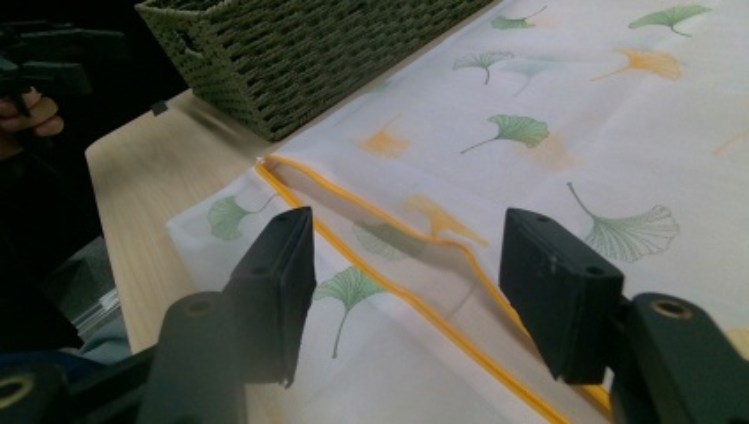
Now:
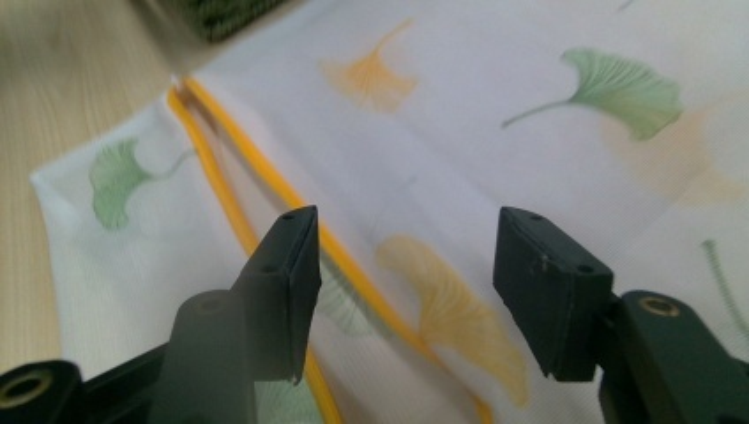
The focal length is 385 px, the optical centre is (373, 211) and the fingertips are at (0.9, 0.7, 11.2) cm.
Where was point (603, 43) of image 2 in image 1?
[508, 111]
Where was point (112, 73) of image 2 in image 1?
[204, 167]
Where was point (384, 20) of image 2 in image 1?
[384, 116]
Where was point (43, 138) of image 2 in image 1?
[160, 208]
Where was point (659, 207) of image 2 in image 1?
[545, 173]
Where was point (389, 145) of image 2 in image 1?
[400, 173]
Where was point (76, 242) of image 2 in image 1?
[202, 255]
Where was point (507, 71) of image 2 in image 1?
[460, 130]
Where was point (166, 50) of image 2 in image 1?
[241, 150]
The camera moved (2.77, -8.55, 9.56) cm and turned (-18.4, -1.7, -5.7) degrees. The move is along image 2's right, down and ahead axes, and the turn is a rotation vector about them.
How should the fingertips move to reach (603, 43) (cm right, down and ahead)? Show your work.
Same point in image 1: (508, 111)
Lens distortion: small
Without the rotation = (508, 111) rotated by (18.4, 1.7, 5.7) degrees = (560, -23)
Parallax in y = -23 − 43 = -66 px
Pixels from centre = -23 − 211 = -234 px
Depth = (focal length × move down − pixels from centre × move ahead) ÷ parallax = (385 × (-8.55) − (-234) × 9.56) ÷ (-66) = (-3291.75 − (-2237.04)) ÷ (-66) = -1054.71 ÷ (-66) = 16.0 cm
Right of the camera = (x − centre x) × depth ÷ focal length = (603 − 373) × 16.0 ÷ 385 = 9.6 cm
Down from the camera = (y − centre y) × depth ÷ focal length = (43 − 211) × 16.0 ÷ 385 = -7.0 cm
From the fingertips = (right, down, depth) − fingertips = (9.6, -7.0, 16.0) − (0.9, 0.7, 11.2) = (8.7, -7.7, 4.8) cm
Would closing now pinch that exact spot? no
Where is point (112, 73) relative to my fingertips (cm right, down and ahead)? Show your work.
Same point in image 1: (204, 167)
Lens distortion: small
Without the rotation = (204, 167) rotated by (18.4, 1.7, 5.7) degrees = (213, 15)
Parallax in x = 213 − 112 = 101 px
Pixels from centre = 213 − 373 = -160 px
Depth = (focal length × move right − pixels from centre × move ahead) ÷ parallax = (385 × 2.77 − (-160) × 9.56) ÷ 101 = (1066.45 − (-1529.6)) ÷ 101 = 2596.05 ÷ 101 = 25.7 cm
Right of the camera ≈ -17.7 cm
Down from the camera ≈ -9.3 cm
From the fingertips = (right, down, depth) − fingertips = (-17.7, -9.3, 25.7) − (0.9, 0.7, 11.2) = (-18.6, -10.0, 14.5) cm
Would closing now pinch that exact spot? no
